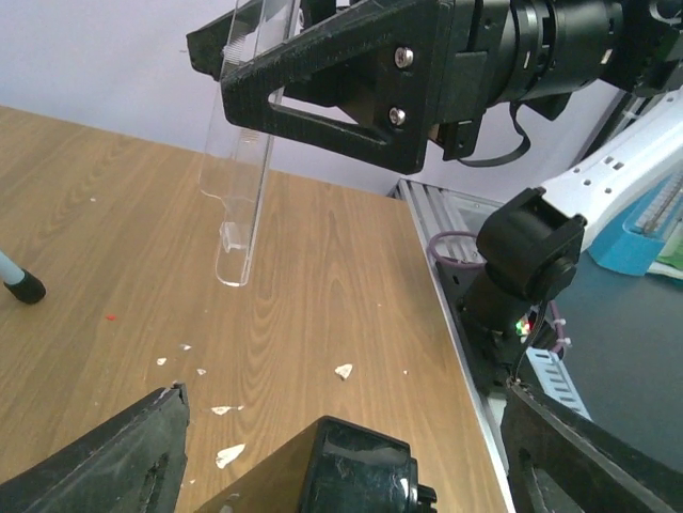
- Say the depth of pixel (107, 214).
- That's 16.9 in.
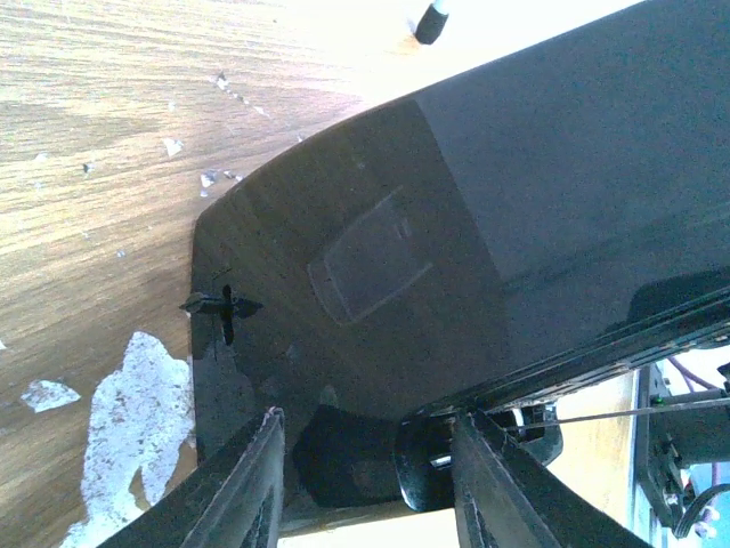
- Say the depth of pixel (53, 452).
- That's 3.9 in.
